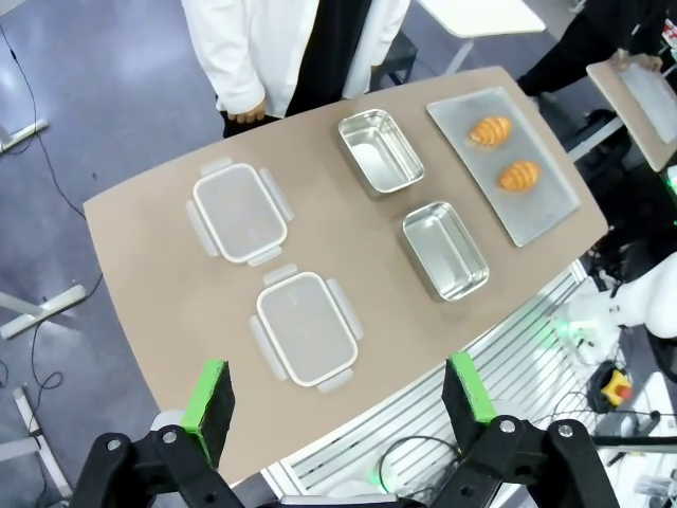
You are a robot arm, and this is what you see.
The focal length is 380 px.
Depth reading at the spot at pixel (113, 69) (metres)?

approx. 1.7 m

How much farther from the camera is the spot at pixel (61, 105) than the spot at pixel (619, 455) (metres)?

approx. 0.8 m

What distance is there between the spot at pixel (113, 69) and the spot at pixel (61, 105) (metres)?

approx. 0.4 m

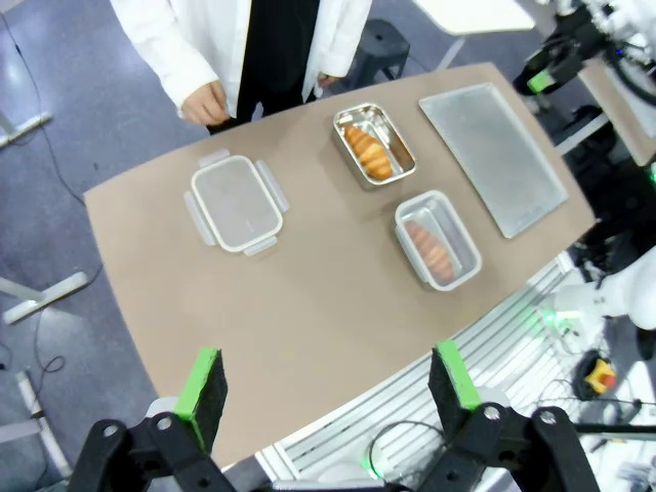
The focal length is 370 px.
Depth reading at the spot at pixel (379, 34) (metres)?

approx. 1.6 m

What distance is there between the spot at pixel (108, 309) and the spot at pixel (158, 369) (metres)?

approx. 1.0 m

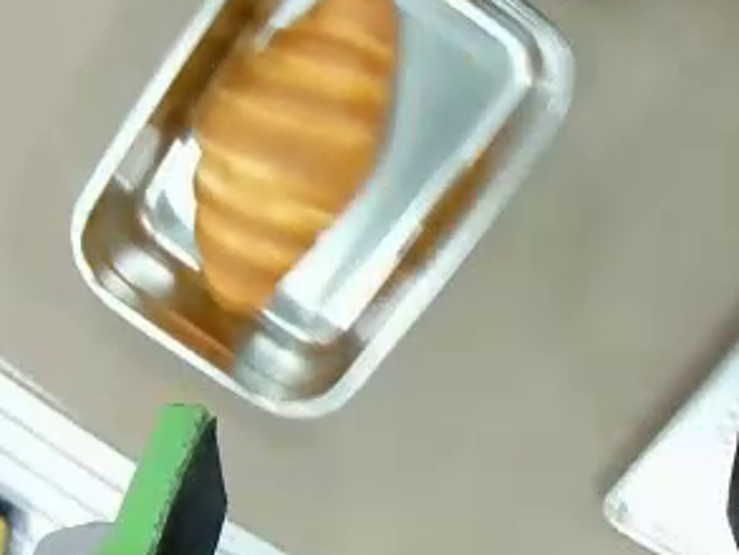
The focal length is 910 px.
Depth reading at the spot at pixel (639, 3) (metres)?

approx. 0.4 m

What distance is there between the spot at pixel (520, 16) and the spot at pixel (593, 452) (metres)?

approx. 0.2 m

